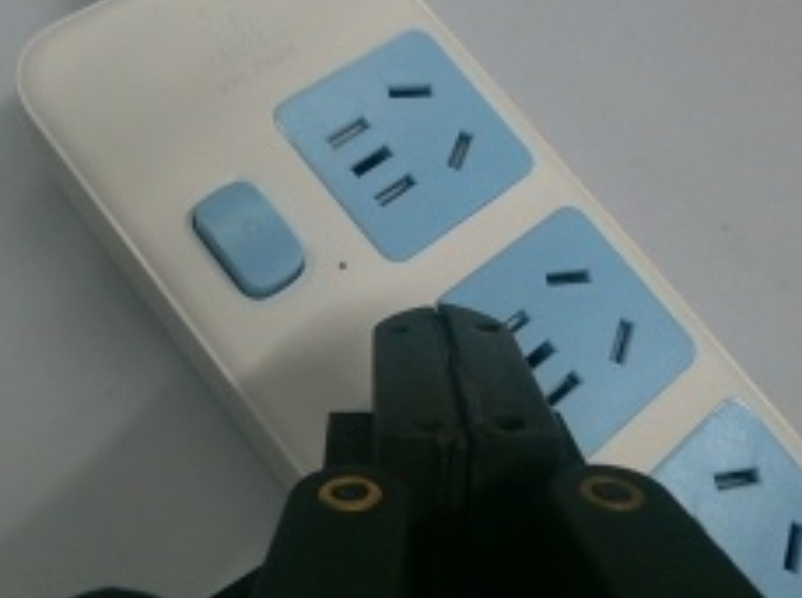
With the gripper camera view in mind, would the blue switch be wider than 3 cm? No.
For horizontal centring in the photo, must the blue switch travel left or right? Right.
